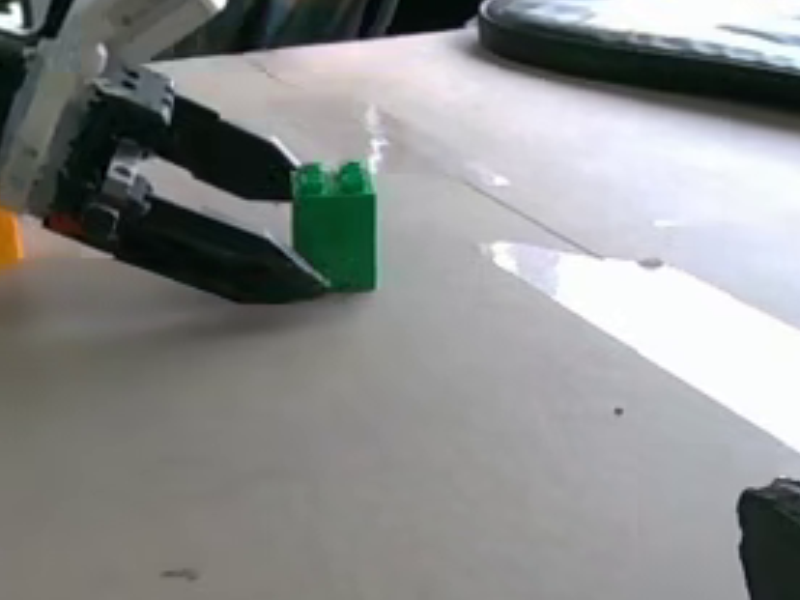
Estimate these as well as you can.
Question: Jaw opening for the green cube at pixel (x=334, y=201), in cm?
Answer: About 3 centimeters

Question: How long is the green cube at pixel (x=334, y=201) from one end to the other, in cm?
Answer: About 4 centimeters

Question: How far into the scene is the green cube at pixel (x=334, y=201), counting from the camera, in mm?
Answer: About 405 millimeters

